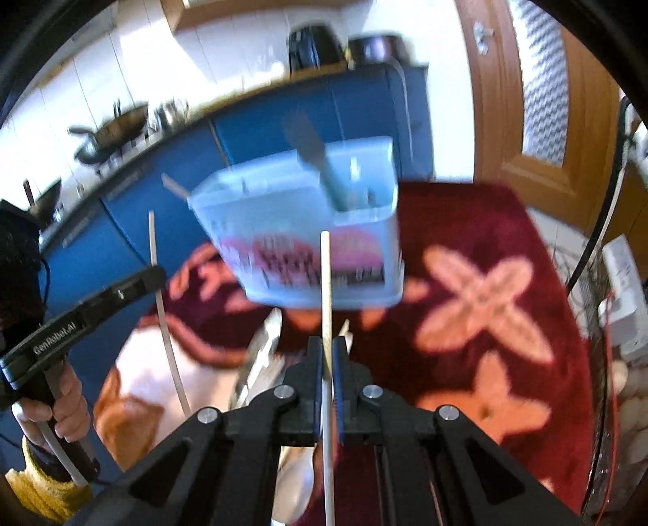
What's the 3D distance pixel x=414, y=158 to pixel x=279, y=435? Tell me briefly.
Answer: Somewhere around 59.6 in.
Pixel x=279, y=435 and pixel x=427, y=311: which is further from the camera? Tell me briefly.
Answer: pixel x=427, y=311
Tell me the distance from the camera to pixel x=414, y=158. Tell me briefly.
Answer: Somewhere near 49.5 in.
